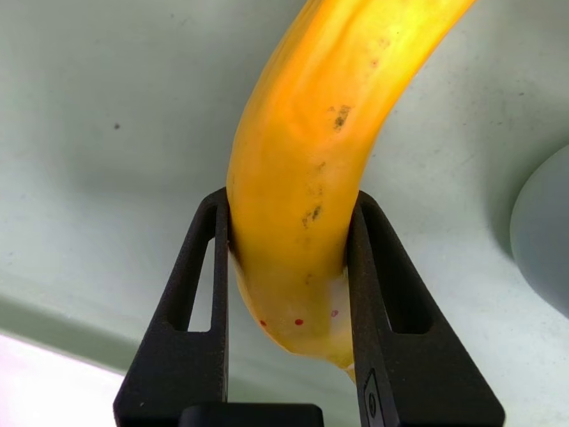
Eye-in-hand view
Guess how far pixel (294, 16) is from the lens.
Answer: 0.132 m
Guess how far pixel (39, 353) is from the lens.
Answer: 0.160 m
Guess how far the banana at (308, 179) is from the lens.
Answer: 0.107 m
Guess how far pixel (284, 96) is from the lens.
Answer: 0.100 m
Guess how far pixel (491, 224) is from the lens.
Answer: 0.160 m
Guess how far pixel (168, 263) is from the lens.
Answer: 0.152 m
